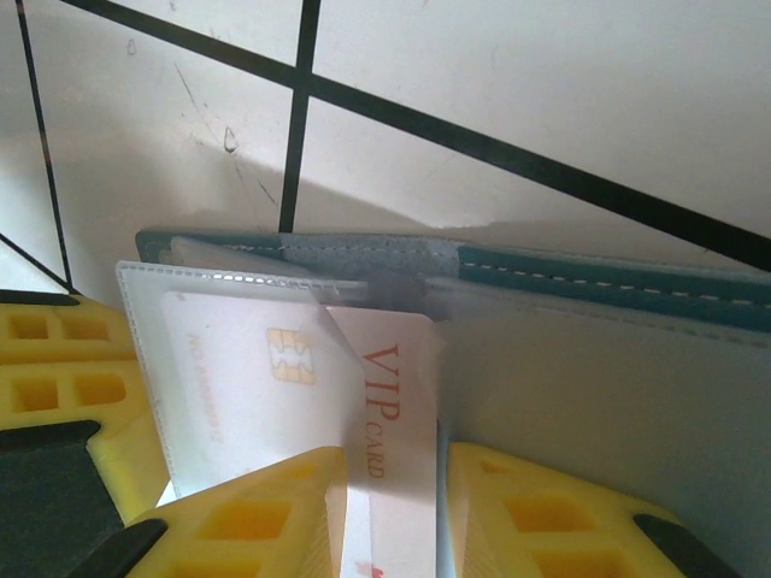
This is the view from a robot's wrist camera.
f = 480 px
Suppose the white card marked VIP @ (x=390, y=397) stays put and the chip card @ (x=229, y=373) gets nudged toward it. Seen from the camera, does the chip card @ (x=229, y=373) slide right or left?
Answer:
Right.
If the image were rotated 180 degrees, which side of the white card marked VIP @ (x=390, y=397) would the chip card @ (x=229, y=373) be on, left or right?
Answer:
Right.
